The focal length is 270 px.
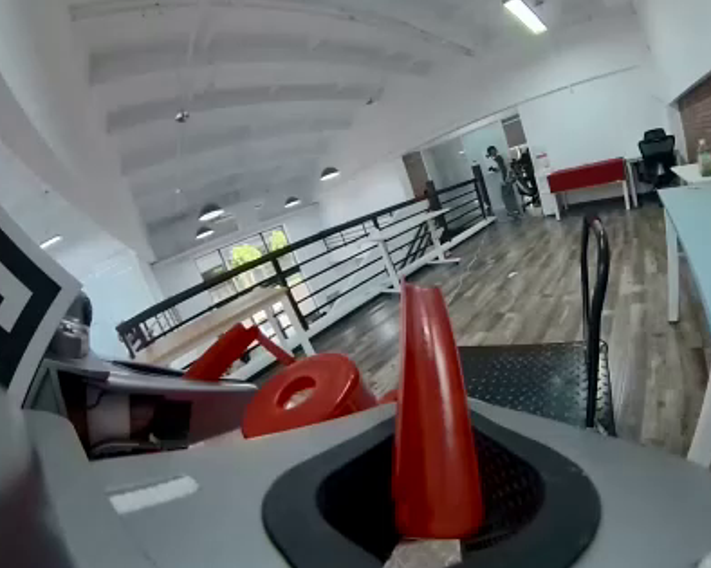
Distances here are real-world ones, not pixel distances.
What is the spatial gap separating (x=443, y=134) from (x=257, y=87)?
3689mm

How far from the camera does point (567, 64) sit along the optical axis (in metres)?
2.591

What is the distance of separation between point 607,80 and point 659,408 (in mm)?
4672

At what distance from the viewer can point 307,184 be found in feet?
22.160

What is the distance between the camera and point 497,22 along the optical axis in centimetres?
270.3

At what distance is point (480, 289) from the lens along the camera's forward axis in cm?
230.2

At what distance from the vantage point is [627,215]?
2.238 m

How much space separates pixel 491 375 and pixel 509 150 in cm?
539.5

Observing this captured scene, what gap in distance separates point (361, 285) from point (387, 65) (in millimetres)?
3885

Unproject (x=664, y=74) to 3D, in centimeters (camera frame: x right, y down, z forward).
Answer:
(352.3, -264.3, 131.7)

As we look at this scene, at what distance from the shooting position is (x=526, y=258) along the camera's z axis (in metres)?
2.482

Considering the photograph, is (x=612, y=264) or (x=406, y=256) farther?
(x=406, y=256)

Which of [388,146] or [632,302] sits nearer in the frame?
[632,302]

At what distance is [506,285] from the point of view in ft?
6.990

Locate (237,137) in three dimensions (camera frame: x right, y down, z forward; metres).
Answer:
(-2.379, -2.683, 4.895)

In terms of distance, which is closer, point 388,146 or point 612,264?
point 612,264

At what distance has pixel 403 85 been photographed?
17.303 feet

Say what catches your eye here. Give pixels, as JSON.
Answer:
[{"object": "red strap", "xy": [432, 406]}]
